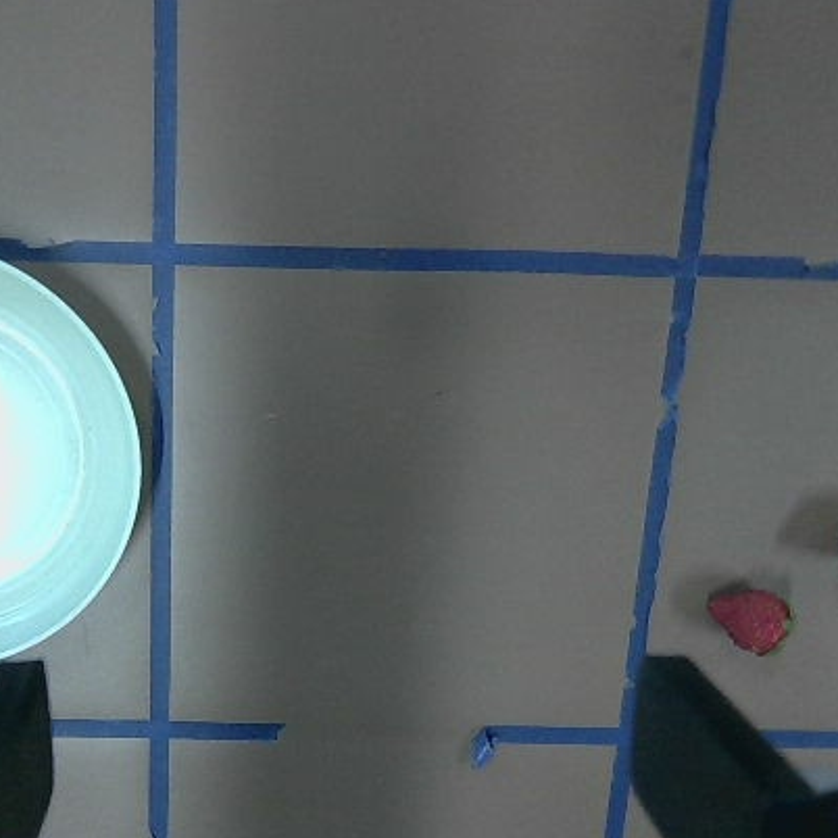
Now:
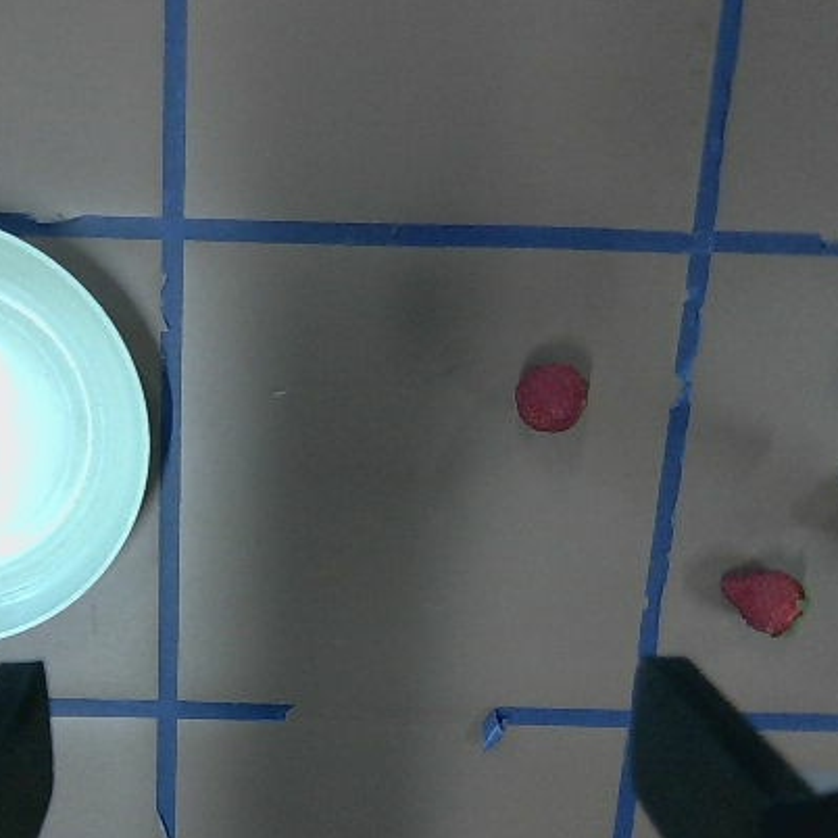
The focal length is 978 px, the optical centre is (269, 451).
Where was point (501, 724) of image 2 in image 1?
[491, 742]
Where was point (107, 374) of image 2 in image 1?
[98, 398]
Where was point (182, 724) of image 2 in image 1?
[174, 744]
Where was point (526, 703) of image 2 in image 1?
[516, 721]
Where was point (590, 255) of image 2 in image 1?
[578, 279]
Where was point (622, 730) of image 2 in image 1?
[610, 748]
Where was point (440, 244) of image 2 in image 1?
[429, 269]
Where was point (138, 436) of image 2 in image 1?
[130, 459]
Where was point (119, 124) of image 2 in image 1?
[110, 150]
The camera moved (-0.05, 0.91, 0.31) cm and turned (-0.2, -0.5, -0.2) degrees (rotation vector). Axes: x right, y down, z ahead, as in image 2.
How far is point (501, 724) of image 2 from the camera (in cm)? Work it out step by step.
Match in image 1: (491, 742)
Lens distortion: small
With the camera's turn undone = (491, 742) rotated by (0.2, 0.5, 0.2) degrees = (499, 740)
Shift in y = 740 - 724 = 16 px
Pixels from centre = 740 - 451 = 289 px
Depth = (focal length * move down - pixels from centre * move ahead) / shift = (978 * 0.91 - 289 * 0.31) / 16 = (889.98 - 89.59) / 16 = 800.39 / 16 = 50.0 cm
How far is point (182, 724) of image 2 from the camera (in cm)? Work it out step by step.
Match in image 1: (174, 744)
Lens distortion: small
With the camera's turn undone = (174, 744) rotated by (0.2, 0.5, 0.2) degrees = (182, 740)
Shift in y = 740 - 724 = 16 px
Pixels from centre = 740 - 451 = 289 px
Depth = (focal length * move down - pixels from centre * move ahead) / shift = (978 * 0.91 - 289 * 0.31) / 16 = (889.98 - 89.59) / 16 = 800.39 / 16 = 50.0 cm
